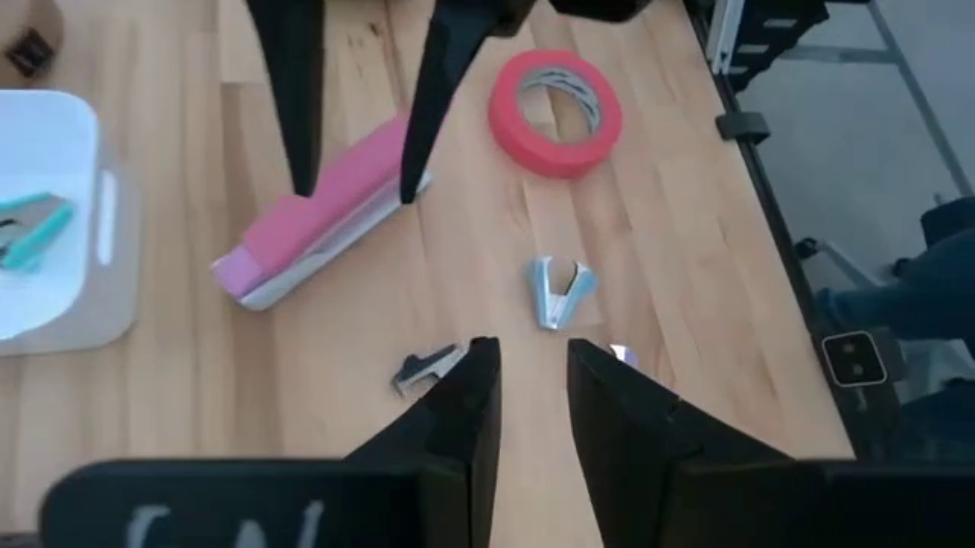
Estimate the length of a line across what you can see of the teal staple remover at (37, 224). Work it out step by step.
Physical size ≈ 4.6 cm
Edge pixels: (37, 194), (37, 264)
Size in pixels = 264 − 194 = 70 px
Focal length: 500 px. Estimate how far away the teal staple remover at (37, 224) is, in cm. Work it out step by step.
Distance from the camera = focal length × physical size / size in pixels = 500 × 4.6 / 70 = 32.9 cm
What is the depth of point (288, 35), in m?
0.133
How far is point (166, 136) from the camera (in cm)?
36.7
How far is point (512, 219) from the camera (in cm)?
41.2
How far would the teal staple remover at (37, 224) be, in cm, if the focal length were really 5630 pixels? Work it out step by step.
Distance from the camera = focal length × physical size / size in pixels = 5630 × 4.6 / 70 = 370.0 cm
